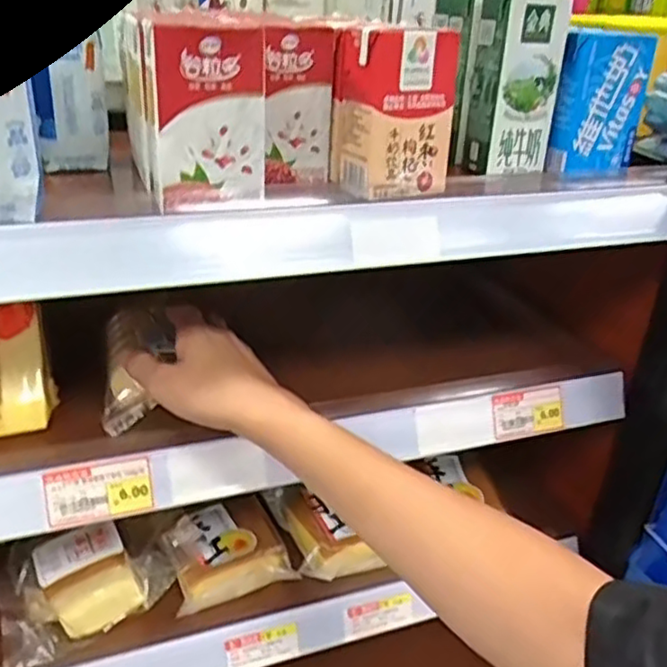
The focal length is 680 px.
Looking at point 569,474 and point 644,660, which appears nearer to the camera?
point 644,660

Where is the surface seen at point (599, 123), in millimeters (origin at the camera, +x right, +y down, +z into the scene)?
(205, -162, 523)

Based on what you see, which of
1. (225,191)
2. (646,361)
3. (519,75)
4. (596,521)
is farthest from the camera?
(596,521)

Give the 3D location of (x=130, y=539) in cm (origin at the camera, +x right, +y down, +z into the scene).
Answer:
(-18.6, 18.9, 62.0)

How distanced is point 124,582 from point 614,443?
468mm

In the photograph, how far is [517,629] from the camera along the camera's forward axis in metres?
0.368

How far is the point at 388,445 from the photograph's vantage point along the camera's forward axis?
0.555 m

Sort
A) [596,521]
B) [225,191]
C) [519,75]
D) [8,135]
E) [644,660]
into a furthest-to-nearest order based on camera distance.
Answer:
[596,521], [519,75], [225,191], [8,135], [644,660]

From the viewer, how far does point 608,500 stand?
696 millimetres

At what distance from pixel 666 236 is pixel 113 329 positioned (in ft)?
1.496

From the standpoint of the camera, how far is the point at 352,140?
455 millimetres

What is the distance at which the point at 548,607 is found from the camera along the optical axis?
359mm

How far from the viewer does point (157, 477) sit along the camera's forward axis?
1.569 feet

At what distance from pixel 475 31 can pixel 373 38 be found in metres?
0.145

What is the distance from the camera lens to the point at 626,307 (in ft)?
2.180

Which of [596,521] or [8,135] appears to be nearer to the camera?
[8,135]

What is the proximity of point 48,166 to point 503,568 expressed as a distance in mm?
407

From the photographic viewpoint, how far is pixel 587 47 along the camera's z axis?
0.502m

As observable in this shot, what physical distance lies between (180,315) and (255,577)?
254mm

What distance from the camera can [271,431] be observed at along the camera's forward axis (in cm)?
41.9

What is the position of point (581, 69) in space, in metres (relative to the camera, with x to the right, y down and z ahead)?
(0.186, -0.198, 0.508)

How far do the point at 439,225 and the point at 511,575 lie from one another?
227 millimetres
